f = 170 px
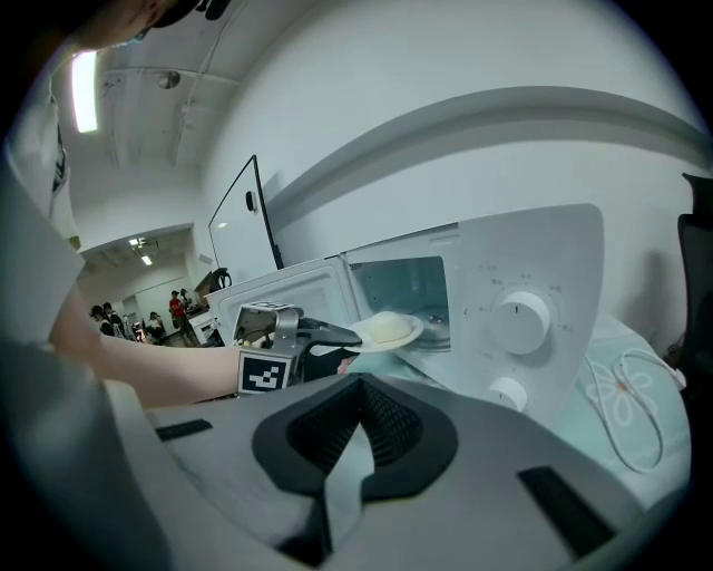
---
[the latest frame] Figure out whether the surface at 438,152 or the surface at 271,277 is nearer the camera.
The surface at 271,277
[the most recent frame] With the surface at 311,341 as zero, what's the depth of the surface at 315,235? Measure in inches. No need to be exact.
~32 inches
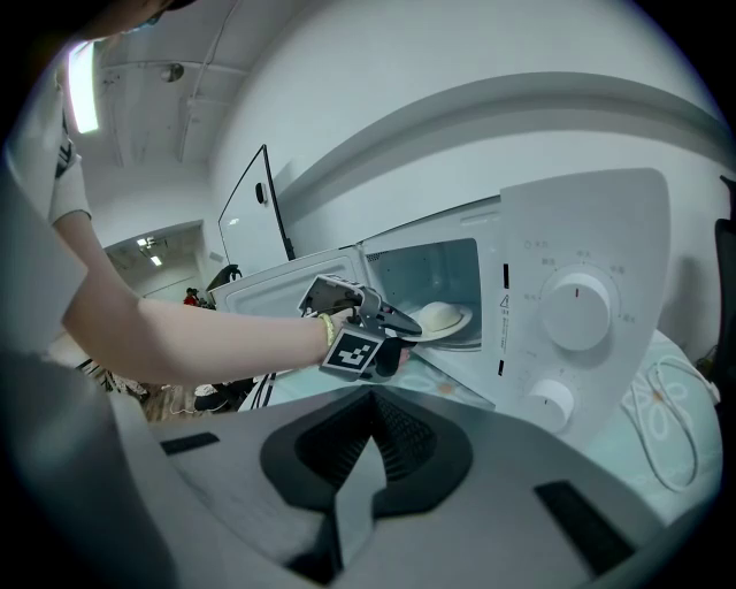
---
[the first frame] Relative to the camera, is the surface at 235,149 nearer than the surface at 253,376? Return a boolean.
False
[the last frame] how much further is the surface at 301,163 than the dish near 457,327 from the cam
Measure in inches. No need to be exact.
~19 inches
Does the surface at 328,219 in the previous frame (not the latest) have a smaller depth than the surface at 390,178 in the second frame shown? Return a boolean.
False
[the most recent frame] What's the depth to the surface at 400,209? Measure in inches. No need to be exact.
~30 inches
